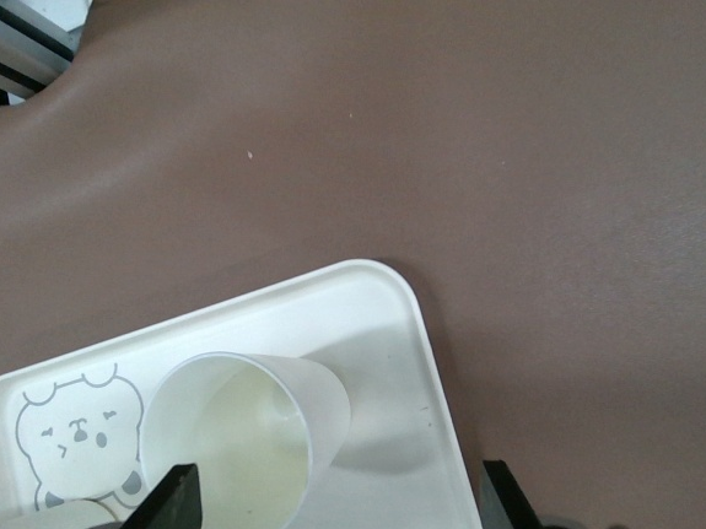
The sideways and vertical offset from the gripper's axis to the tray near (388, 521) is 0.021 metres to the right and 0.068 metres down.
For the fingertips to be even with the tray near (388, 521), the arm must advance 0.078 metres.
